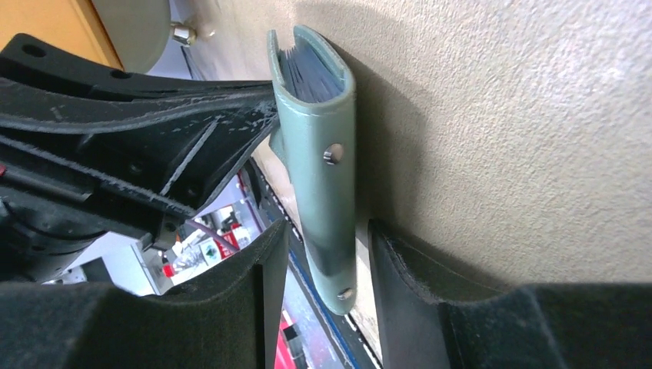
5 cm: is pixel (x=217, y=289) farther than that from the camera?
yep

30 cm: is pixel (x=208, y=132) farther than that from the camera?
nope

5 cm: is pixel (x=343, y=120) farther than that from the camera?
yep

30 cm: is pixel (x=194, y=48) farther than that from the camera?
yep

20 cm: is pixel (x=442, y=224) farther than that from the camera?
nope

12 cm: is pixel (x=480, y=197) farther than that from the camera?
nope

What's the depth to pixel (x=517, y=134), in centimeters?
6.9 cm

